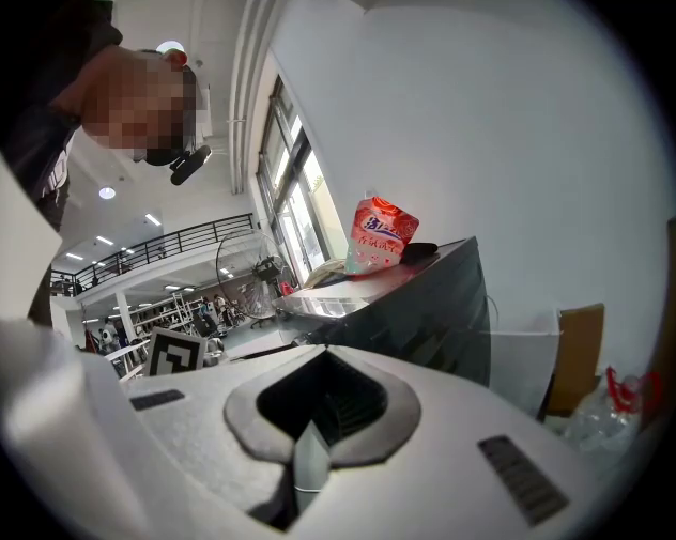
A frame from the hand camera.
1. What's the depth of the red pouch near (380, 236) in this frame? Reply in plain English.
Approximately 437 mm.
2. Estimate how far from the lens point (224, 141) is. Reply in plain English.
Its depth is about 3269 mm.
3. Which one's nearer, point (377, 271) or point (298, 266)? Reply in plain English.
It's point (377, 271).
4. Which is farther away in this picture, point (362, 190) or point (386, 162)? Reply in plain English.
Looks like point (362, 190).
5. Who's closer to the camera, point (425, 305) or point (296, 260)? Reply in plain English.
Point (425, 305), by the look of it.
